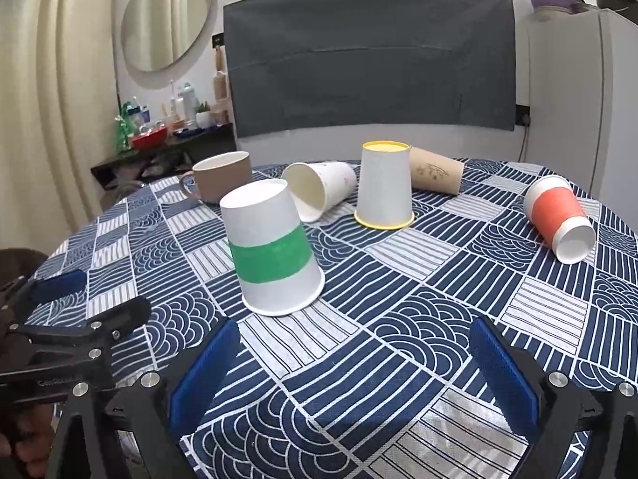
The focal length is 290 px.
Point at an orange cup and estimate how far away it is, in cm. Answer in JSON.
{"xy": [554, 211], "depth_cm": 25.0}
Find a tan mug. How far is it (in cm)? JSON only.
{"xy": [223, 173], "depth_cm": 40.1}
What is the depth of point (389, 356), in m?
0.181
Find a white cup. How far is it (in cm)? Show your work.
Location: (280, 274)
Edges: (233, 261), (305, 235)
Size in pixels = √((305 - 233)² + (261 - 235)²) = 77 px
Real size ≈ 5.9 cm
Distance from the camera = focal length × real size / size in pixels = 290 × 5.9 / 77 = 22.2 cm
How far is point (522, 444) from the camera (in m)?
0.109
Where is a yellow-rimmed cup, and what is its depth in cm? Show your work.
Location: (386, 203)
Edges: (358, 185), (411, 185)
Size in pixels = 411 - 358 = 53 px
Real size ≈ 6.1 cm
Distance from the camera = focal length × real size / size in pixels = 290 × 6.1 / 53 = 33.4 cm
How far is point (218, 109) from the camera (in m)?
1.037
